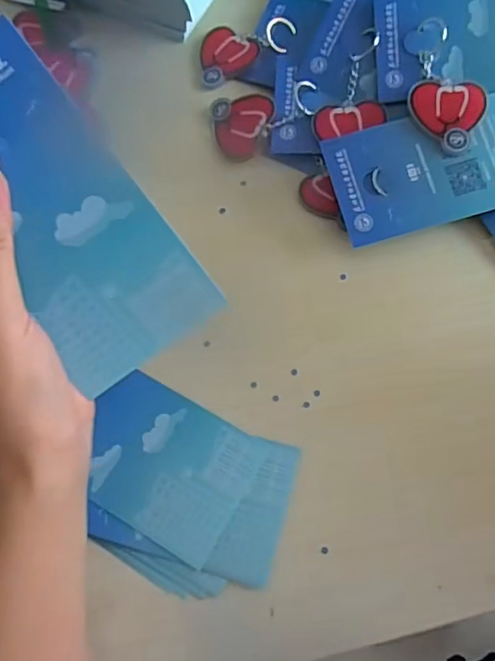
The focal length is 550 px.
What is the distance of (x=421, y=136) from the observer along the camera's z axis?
36.6 centimetres

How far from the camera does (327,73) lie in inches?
15.67

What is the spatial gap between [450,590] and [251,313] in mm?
202

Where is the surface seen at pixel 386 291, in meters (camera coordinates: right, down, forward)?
(0.092, -0.025, 0.356)

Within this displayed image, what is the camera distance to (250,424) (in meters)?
0.336

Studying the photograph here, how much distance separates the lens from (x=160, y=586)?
1.023 feet

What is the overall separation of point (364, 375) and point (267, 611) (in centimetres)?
14.6

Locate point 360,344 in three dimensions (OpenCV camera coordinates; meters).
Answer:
(0.073, 0.009, 0.348)

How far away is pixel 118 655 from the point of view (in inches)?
11.88

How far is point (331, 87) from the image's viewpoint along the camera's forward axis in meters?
0.395

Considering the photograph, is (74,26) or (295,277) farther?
(74,26)

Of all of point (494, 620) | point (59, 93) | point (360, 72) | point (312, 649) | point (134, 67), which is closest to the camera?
point (59, 93)

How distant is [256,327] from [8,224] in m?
0.177

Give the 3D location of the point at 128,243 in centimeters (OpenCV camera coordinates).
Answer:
(-5.0, -3.7, 23.6)

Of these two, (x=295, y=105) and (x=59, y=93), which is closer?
(x=59, y=93)

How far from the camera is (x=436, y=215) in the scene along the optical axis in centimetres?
36.0

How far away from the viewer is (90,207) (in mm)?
230

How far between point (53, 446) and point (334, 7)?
362mm

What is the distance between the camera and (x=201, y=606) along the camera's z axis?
307 millimetres

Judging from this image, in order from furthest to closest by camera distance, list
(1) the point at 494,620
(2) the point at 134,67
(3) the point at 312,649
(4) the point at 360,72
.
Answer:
(2) the point at 134,67
(4) the point at 360,72
(1) the point at 494,620
(3) the point at 312,649

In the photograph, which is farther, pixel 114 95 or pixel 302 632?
pixel 114 95

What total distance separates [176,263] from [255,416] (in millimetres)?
132

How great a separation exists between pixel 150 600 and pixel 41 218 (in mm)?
214
